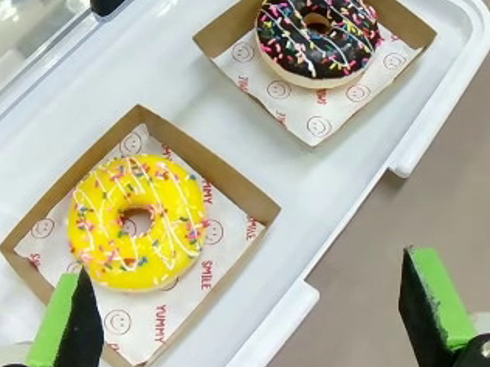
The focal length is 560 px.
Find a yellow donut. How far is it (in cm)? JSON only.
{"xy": [123, 262], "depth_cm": 33.7}
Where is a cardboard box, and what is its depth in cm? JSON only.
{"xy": [207, 163], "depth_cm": 38.0}
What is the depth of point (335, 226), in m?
0.364
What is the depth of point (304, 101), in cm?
41.3
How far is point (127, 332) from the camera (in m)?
0.337
